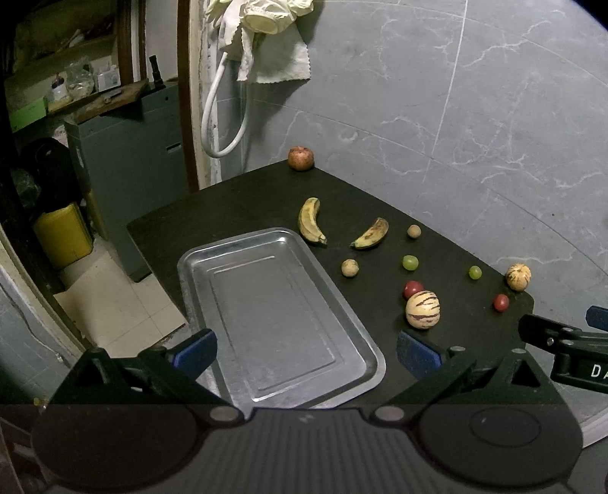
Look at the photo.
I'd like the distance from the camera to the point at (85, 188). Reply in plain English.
100.3 cm.

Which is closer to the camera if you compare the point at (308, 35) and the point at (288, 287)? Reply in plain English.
Pretty sure it's the point at (288, 287).

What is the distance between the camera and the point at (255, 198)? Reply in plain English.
Estimated at 58.0 cm.

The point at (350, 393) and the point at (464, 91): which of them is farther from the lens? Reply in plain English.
It's the point at (464, 91).

